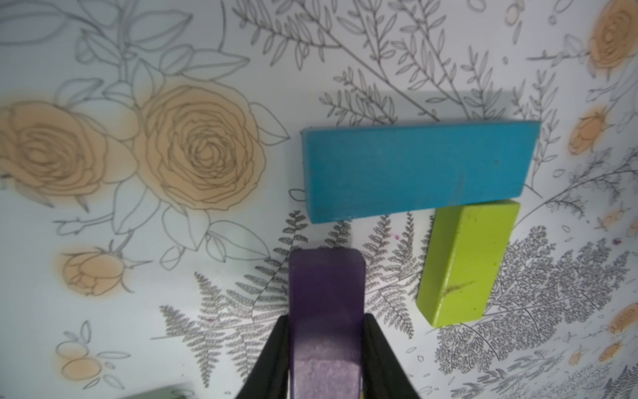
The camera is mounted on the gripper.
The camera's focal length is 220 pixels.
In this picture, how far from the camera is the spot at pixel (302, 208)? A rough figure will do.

4 in

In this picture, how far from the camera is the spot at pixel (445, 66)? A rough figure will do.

3 in

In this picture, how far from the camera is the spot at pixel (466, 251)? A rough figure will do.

4 in

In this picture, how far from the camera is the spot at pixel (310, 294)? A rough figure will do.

3 in

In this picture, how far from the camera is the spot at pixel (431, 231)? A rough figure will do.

4 in

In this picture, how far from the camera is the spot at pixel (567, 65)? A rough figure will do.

4 in

